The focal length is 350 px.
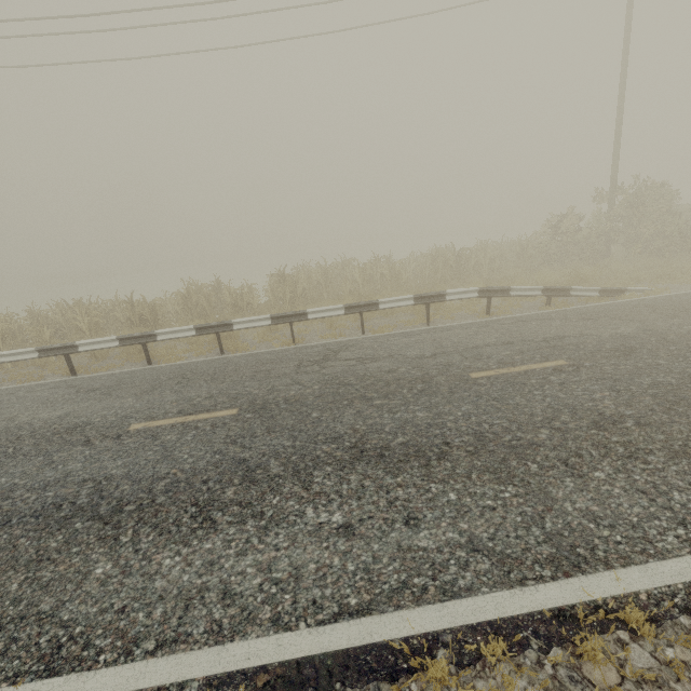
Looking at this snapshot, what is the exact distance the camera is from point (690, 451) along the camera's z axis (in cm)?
383

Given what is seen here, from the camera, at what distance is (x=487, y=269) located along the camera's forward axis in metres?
16.2

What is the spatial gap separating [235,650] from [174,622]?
61 centimetres

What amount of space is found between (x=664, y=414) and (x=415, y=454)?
3.31m

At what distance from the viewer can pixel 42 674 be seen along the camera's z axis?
8.28ft

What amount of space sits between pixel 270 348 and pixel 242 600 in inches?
295

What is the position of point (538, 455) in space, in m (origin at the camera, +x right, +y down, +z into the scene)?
(2.25, 1.28, 4.04)

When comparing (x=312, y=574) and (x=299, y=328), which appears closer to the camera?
(x=312, y=574)

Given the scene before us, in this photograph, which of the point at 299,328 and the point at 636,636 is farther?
the point at 299,328

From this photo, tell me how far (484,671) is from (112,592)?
3.07 m

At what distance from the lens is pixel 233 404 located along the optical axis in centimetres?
612

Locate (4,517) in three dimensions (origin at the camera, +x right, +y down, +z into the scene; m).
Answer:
(-3.98, 2.01, 4.04)

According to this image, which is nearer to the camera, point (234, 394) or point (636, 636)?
point (636, 636)

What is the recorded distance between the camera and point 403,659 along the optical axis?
2426mm

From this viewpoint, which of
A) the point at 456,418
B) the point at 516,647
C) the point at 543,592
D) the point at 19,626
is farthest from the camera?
the point at 456,418

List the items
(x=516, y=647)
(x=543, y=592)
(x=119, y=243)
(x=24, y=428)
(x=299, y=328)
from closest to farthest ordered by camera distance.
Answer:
(x=516, y=647), (x=543, y=592), (x=24, y=428), (x=299, y=328), (x=119, y=243)

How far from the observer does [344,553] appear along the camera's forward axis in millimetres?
3145

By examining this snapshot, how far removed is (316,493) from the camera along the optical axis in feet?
12.6

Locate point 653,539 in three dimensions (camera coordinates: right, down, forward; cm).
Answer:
(264, 166, 296)

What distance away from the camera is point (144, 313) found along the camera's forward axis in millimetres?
12094

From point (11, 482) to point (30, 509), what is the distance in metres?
0.93

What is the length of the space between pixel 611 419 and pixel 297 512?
4.14m
